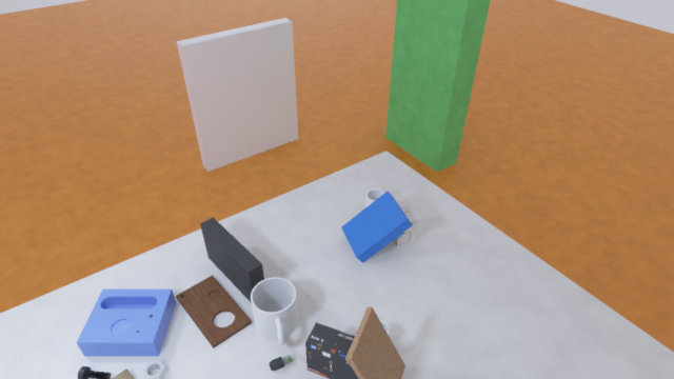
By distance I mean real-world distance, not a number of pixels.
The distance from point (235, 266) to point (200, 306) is 4 in.
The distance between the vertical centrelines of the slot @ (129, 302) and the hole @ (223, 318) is 7 in.
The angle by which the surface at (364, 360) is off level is 62°.
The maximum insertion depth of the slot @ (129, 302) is 1 in.
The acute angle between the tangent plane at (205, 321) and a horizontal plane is 0°.
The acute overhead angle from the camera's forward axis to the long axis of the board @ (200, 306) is 41°.
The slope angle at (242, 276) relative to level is 90°.
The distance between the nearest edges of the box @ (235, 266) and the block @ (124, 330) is 4 in.
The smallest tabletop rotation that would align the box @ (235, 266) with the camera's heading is 43°.
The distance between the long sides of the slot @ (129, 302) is 1 in.
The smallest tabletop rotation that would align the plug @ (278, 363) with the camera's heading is 64°.
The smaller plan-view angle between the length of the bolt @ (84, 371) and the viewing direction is 85°.
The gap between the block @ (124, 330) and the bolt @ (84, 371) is 1 in.
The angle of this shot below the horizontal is 39°.
